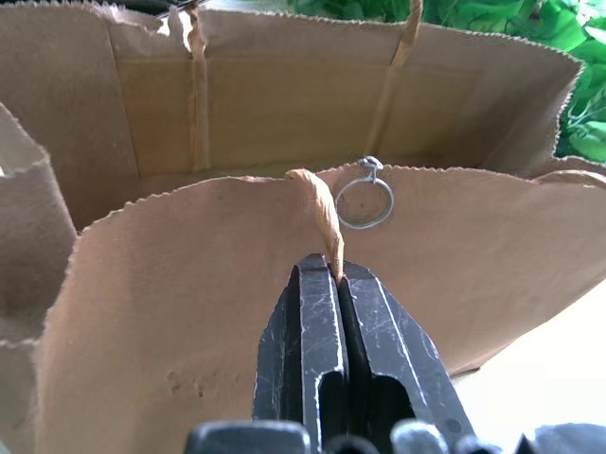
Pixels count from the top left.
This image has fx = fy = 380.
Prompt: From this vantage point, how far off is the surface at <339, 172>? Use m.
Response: 0.108

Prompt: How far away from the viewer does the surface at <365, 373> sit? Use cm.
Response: 6.1

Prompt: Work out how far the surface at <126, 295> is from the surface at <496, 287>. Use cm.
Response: 16.2

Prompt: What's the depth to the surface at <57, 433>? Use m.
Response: 0.090

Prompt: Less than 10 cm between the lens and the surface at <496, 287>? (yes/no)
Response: No.

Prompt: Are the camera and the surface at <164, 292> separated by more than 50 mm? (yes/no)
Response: Yes.

